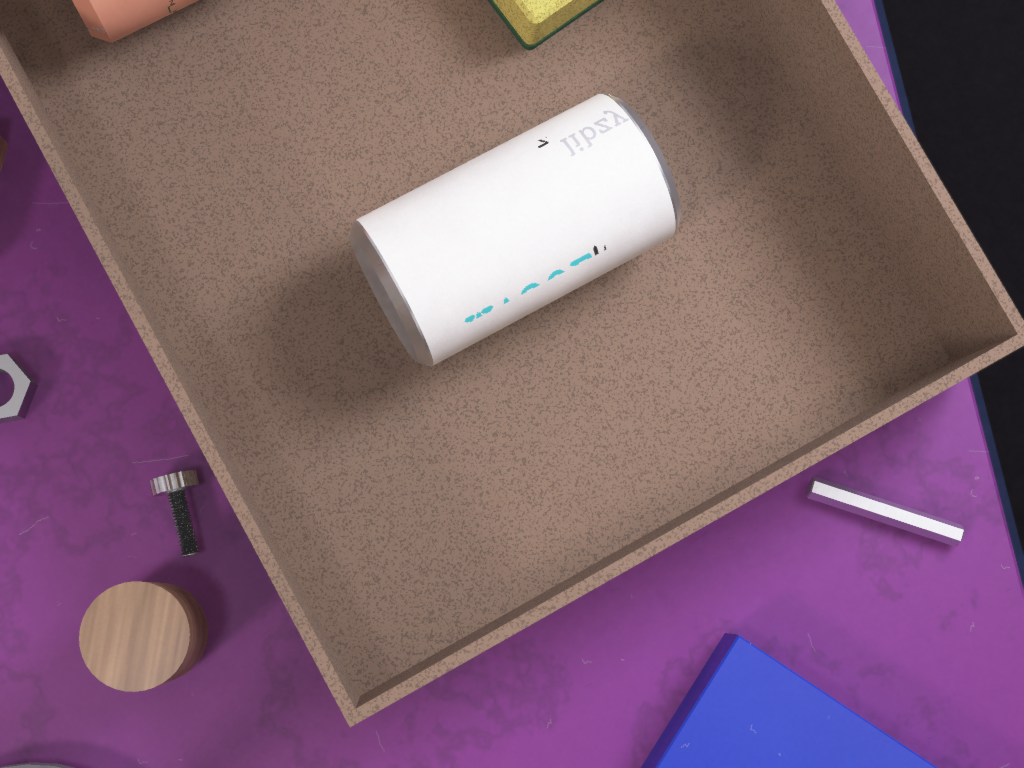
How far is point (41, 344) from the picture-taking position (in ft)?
2.109

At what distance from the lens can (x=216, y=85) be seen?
66.0cm

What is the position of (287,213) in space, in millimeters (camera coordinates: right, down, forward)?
(-95, -73, 655)

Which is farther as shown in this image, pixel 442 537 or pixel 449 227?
pixel 442 537

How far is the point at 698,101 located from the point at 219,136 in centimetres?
20.8

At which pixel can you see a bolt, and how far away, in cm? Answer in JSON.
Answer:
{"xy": [179, 505], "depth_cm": 62.6}

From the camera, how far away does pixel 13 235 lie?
648 mm

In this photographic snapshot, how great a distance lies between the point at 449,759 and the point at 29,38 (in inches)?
13.87

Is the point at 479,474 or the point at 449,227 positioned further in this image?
the point at 479,474

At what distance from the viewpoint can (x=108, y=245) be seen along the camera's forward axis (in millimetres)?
584

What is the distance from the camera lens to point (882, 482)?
66.2cm

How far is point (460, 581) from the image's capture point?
0.639 metres

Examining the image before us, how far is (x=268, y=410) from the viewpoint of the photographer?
643mm

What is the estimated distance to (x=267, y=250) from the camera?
65.2cm

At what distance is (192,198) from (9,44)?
0.331 ft

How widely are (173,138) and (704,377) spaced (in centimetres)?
24.8

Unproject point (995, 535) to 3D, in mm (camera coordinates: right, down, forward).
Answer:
(208, 65, 662)
